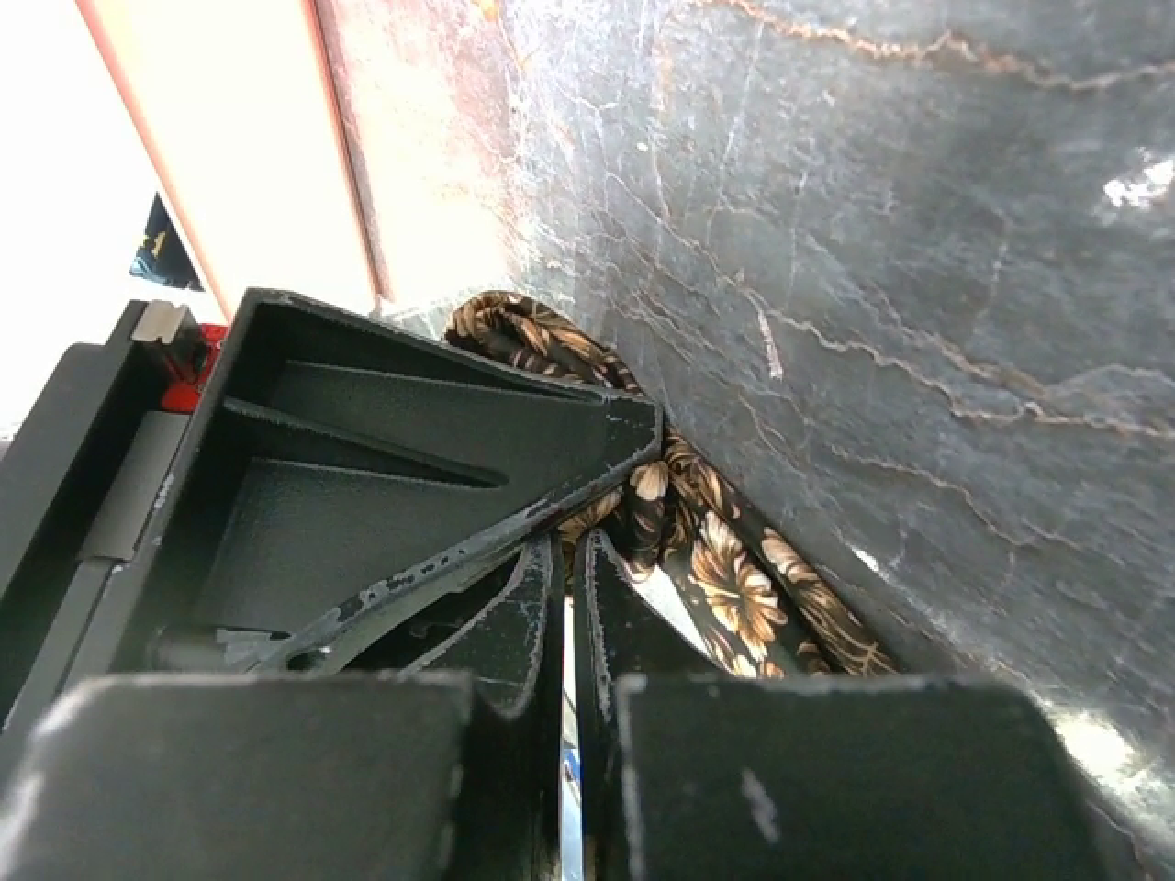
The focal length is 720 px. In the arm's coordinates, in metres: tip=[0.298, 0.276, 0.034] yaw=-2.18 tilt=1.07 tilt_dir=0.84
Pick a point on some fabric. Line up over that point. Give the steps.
Fabric: pixel (768, 619)
Spot straight below the gripper: (574, 542)
Error right in the picture ≈ 0.039 m
Error up in the picture ≈ 0.010 m (as if seen from straight overhead; perspective puts the point's pixel below the landing spot)
Picture right, in the arm's axes = (cos(yaw), sin(yaw)) = (cos(-2.18), sin(-2.18)) = (-0.572, -0.820)
Picture up, in the arm's axes = (-sin(yaw), cos(yaw)) = (0.820, -0.572)
Move = error right × picture right + error up × picture up = 0.039 × (-0.572, -0.820) + 0.010 × (0.820, -0.572) = (-0.014, -0.038) m
New position = tip + move = (0.298, 0.276) + (-0.014, -0.038) = (0.284, 0.238) m
Distance to move = √((-0.014)² + (-0.038)²) = 0.040 m
Lined up before moving (within 0.02 m)? 0.040 ≥ 0.02, so no
